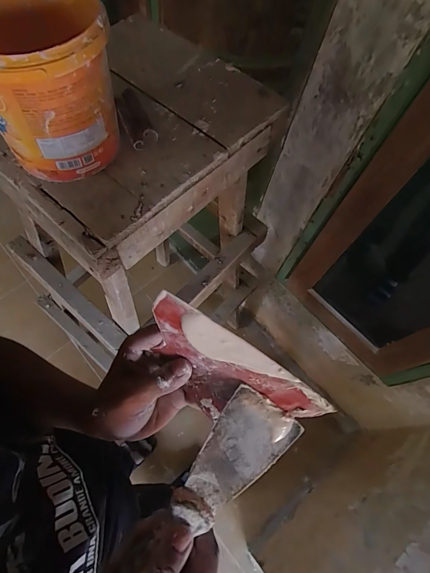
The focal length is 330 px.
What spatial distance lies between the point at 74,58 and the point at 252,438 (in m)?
0.35

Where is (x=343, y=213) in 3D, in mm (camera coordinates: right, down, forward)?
(284, -165, 751)

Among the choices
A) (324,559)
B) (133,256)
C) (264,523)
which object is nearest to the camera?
(133,256)

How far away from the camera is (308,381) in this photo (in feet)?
4.73

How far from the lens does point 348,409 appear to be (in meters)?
1.30

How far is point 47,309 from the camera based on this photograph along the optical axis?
38.53 inches

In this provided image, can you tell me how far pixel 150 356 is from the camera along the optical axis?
0.859 ft

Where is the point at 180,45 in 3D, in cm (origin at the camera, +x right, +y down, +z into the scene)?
(-6.0, -40.3, 53.4)

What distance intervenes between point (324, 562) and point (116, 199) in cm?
98.2

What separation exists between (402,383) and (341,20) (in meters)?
0.88

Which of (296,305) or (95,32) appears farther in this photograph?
(296,305)

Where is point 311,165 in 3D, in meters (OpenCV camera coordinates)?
(0.212, -0.271, 0.740)

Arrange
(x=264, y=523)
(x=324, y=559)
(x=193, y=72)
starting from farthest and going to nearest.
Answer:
1. (x=264, y=523)
2. (x=324, y=559)
3. (x=193, y=72)

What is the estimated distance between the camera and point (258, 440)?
22.4 centimetres

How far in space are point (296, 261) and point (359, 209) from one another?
293mm

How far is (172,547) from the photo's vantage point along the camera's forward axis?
217 millimetres

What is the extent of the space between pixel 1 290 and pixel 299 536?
4.940ft

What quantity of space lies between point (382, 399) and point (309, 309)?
35.9cm

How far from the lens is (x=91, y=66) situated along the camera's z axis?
1.013 ft

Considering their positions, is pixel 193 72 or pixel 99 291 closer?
pixel 193 72

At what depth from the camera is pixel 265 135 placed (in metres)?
0.52

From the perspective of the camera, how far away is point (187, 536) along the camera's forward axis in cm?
22.1

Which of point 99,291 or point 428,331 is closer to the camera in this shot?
point 428,331
